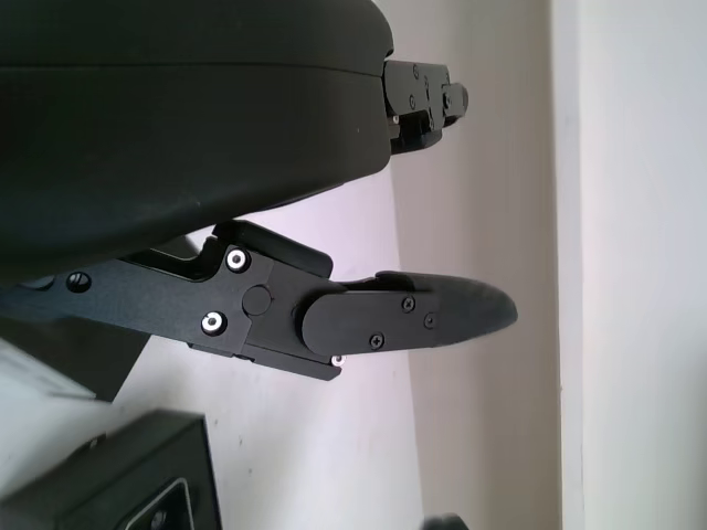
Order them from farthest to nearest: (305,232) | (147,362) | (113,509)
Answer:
(305,232), (147,362), (113,509)

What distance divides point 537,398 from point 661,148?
378 mm

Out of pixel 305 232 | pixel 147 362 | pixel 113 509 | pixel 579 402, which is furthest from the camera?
pixel 579 402

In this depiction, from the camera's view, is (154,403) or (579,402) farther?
(579,402)

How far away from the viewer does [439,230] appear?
2.100 ft

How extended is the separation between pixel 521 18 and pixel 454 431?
0.607 m

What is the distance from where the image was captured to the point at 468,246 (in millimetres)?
630

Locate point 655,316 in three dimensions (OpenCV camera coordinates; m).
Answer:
(0.405, 0.074, 0.575)

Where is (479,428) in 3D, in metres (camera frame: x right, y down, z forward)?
(0.202, 0.267, 0.684)

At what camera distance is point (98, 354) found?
19.0 cm

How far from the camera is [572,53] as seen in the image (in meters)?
0.531

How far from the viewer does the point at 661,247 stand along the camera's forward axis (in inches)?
21.93

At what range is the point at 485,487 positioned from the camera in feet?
2.307

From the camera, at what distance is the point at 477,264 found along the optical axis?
0.632 metres

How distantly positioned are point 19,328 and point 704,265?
2.264 feet

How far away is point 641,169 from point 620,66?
0.130 m

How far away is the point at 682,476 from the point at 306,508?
0.545 meters

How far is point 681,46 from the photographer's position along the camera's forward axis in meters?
0.511

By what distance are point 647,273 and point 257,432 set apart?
52.9 centimetres

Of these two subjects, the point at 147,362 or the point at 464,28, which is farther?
the point at 464,28

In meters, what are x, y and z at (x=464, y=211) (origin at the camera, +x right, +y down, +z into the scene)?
(0.161, -0.071, 0.623)

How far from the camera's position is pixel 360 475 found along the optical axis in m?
0.522

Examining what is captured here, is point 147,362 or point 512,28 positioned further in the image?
point 512,28
